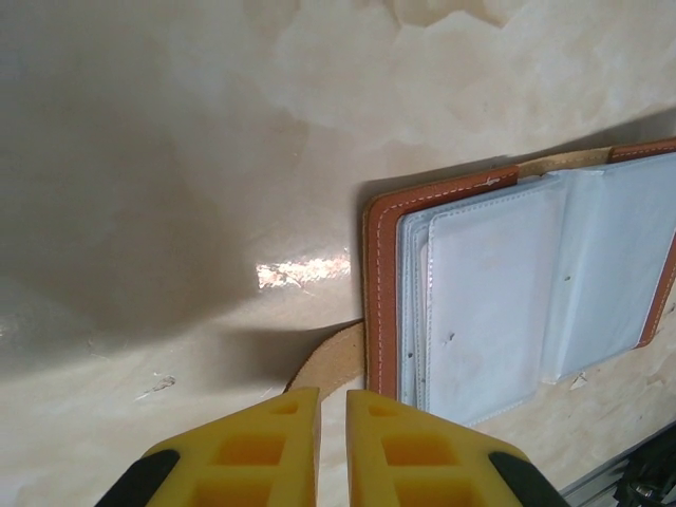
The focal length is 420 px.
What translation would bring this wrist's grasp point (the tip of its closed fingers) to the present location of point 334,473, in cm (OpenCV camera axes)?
(0.0, 4.8, 6.4)

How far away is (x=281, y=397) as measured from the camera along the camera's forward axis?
3.30 inches

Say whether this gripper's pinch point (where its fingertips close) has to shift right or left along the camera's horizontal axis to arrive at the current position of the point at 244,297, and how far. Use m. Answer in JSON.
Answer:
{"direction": "left", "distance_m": 0.024}

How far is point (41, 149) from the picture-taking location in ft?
0.257

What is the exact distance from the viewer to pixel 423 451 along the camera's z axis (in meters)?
0.072

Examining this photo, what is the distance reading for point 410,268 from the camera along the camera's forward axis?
0.405ft

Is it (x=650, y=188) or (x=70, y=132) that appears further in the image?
(x=650, y=188)

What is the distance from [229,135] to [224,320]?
48 mm

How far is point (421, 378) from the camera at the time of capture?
0.143 m

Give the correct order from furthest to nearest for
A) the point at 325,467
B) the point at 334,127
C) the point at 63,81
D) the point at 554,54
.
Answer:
the point at 325,467
the point at 554,54
the point at 334,127
the point at 63,81

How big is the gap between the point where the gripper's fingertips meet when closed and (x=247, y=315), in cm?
3.6

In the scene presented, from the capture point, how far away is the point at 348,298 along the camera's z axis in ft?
0.418

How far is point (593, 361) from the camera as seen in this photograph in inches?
7.42

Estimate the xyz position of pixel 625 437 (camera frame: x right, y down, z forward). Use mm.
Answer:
(214, 131, 298)

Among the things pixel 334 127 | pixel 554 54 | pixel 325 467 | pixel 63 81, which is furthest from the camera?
pixel 325 467

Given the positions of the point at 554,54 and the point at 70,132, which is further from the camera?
the point at 554,54

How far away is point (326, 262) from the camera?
0.390ft

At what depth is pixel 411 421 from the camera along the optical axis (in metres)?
0.074

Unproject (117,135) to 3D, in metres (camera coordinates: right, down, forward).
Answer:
(-0.043, -0.025, 0.083)

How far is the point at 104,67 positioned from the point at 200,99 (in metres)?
0.018

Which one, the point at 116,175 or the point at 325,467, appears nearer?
the point at 116,175

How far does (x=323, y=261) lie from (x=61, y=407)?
0.245 ft

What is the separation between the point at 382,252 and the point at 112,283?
70 millimetres

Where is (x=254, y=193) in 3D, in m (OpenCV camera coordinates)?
(-0.019, -0.015, 0.101)

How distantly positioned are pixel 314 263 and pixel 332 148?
0.105ft

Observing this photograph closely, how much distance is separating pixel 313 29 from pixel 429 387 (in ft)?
0.383

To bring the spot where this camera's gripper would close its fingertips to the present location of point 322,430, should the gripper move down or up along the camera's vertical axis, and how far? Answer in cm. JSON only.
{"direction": "down", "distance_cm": 2.7}
